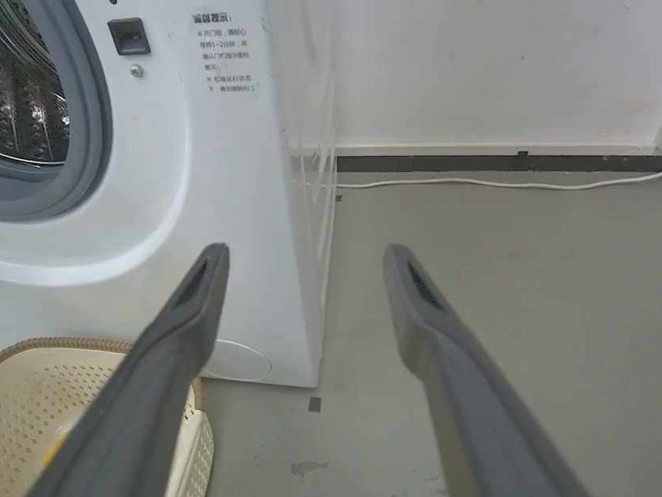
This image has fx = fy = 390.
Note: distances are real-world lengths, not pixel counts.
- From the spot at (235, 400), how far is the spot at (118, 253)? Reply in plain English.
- The vector from the spot at (235, 400) to the spot at (118, 253) has a length of 11.2 inches.
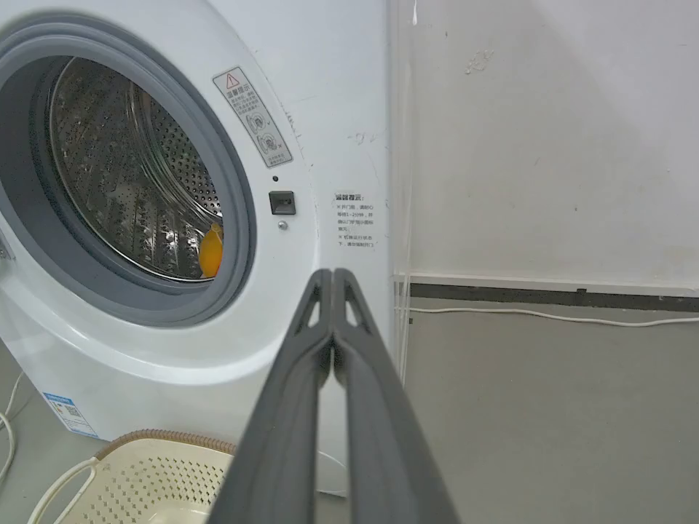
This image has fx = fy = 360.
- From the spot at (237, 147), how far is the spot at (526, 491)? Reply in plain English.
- The vector from the spot at (237, 147) to the spot at (526, 491) has a length of 24.4 inches.
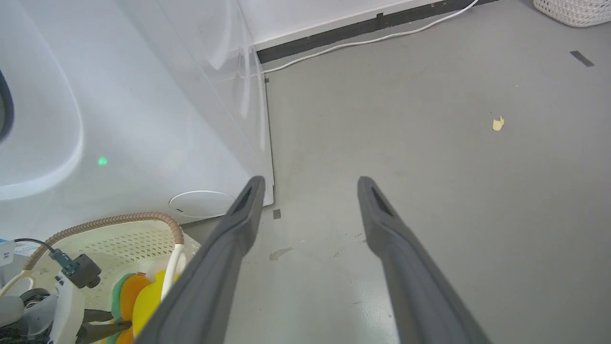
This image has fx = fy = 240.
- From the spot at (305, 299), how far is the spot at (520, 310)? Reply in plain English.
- The vector from the spot at (305, 299) to the spot at (520, 310) has a length of 12.6 inches.
